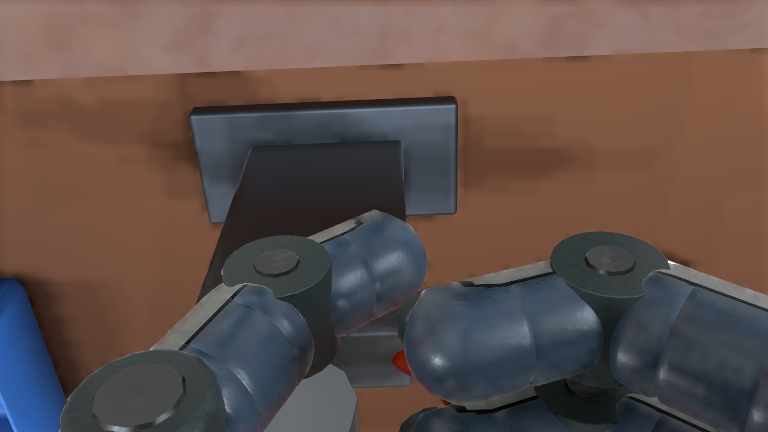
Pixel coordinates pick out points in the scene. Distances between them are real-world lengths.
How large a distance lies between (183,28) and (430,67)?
0.136m

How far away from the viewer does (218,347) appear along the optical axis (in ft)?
0.287

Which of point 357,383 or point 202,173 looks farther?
point 202,173

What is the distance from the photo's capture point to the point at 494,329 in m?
0.078

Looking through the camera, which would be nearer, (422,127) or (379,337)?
(379,337)

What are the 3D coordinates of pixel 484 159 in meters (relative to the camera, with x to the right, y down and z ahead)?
(0.061, -0.034, 0.445)

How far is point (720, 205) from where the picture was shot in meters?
0.462

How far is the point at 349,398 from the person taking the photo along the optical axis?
23.6cm

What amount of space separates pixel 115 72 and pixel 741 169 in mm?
373

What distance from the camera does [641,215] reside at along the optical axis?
1.529ft

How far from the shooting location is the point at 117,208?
18.21 inches

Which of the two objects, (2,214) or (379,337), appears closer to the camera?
(379,337)

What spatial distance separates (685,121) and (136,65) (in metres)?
0.315

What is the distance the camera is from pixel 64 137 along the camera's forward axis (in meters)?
0.437

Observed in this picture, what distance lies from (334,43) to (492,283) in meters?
0.322

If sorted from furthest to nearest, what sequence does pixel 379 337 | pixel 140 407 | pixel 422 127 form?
pixel 422 127, pixel 379 337, pixel 140 407

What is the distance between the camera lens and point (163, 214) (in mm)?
465

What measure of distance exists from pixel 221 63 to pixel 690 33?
249mm

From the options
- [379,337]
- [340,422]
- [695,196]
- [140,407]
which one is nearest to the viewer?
[140,407]

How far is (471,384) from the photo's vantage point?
7.8 cm

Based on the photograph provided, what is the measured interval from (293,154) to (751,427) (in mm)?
360

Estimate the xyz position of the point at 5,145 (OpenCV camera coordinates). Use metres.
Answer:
(-0.228, -0.042, 0.439)

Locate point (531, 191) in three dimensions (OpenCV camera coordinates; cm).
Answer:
(9.2, -1.5, 45.7)
